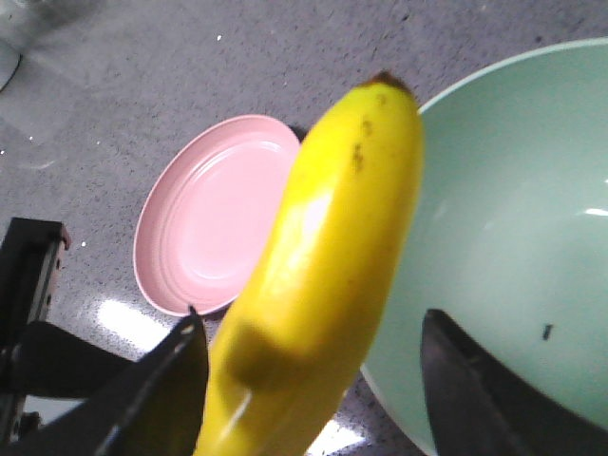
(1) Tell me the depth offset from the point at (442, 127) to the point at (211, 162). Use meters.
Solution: 0.213 m
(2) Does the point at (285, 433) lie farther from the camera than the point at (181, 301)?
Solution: nope
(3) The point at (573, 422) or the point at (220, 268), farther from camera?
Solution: the point at (220, 268)
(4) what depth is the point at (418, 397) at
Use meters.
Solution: 0.205 m
